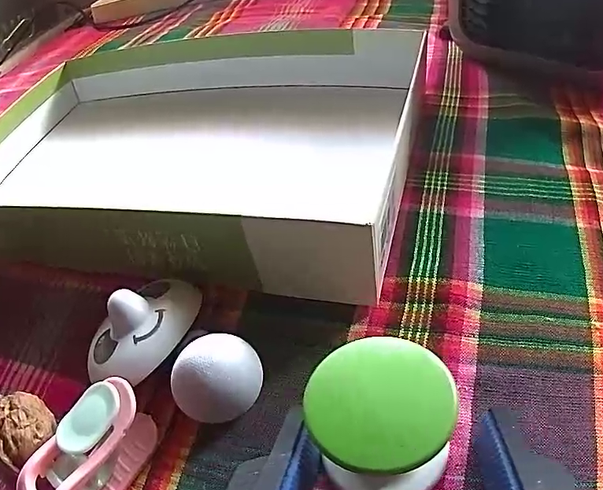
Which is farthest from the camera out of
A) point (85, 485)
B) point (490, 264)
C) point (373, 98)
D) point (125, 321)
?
point (373, 98)

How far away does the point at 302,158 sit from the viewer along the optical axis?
0.705 feet

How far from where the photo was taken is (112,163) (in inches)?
9.60

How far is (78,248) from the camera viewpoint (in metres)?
0.18

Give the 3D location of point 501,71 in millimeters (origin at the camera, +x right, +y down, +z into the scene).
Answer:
(111, -105, 254)

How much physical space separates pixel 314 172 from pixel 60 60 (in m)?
0.37

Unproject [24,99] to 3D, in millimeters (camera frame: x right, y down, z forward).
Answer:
(-182, -96, 266)

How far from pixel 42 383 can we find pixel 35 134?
194 millimetres

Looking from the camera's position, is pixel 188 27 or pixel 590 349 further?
pixel 188 27

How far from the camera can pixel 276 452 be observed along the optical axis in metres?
0.10

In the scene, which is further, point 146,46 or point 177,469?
point 146,46

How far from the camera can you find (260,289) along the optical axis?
164mm

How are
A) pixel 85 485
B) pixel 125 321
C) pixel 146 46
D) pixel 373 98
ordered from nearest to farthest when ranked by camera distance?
pixel 85 485
pixel 125 321
pixel 373 98
pixel 146 46

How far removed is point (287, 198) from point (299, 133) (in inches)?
1.91

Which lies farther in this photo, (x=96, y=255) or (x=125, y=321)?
(x=96, y=255)

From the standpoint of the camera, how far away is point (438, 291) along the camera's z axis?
0.499 feet

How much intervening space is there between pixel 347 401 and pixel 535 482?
4.3cm

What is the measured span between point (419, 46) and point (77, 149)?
199 mm

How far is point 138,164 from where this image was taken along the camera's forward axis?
23.8 cm

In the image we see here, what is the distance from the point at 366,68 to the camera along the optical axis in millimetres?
247

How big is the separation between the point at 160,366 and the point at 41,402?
0.138 ft

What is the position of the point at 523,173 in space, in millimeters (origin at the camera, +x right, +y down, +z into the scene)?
(93, -32, 189)

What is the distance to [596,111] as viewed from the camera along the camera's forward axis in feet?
0.72
